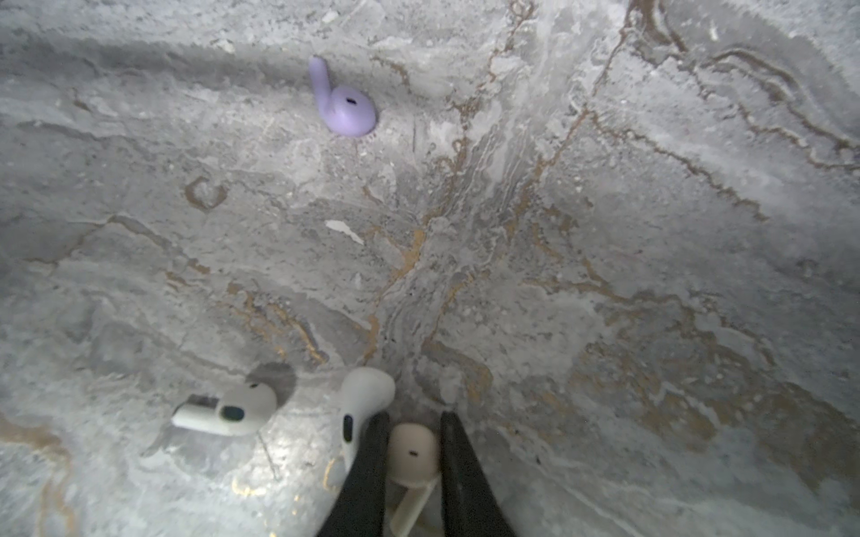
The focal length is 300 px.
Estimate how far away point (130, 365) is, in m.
0.10
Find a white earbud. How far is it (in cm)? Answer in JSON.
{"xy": [246, 407], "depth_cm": 8.5}
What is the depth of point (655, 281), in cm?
10.5
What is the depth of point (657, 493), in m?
0.10
